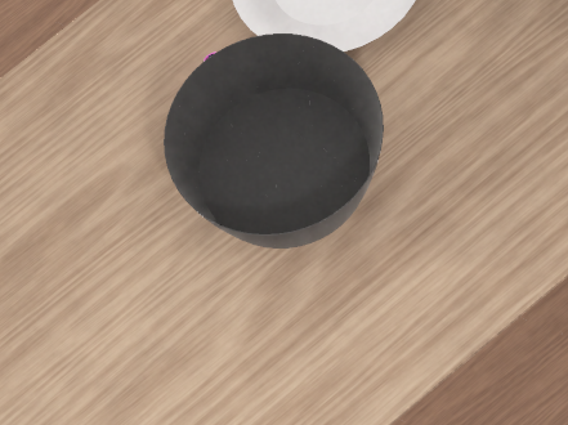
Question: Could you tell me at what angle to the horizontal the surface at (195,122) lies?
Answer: 79°

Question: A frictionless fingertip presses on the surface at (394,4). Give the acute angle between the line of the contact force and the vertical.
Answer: 21°

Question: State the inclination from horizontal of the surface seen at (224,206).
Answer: 0°

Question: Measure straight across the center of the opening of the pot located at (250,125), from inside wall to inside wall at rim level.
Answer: 25.0 cm

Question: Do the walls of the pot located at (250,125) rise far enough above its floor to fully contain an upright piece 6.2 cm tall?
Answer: yes

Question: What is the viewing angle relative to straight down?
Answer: 21°

